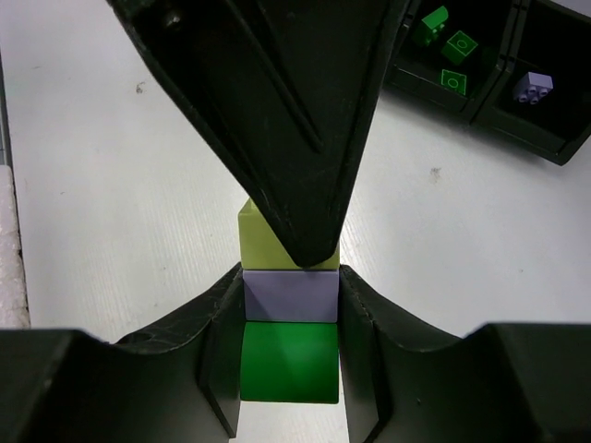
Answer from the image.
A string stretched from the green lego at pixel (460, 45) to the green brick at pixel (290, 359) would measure fifty centimetres.
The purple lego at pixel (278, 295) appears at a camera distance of twelve centimetres.
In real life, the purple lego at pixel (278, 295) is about three centimetres long.
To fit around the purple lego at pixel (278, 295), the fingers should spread two centimetres.
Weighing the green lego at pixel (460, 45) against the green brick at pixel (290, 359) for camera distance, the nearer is the green brick.
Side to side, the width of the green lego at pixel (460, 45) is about four centimetres.
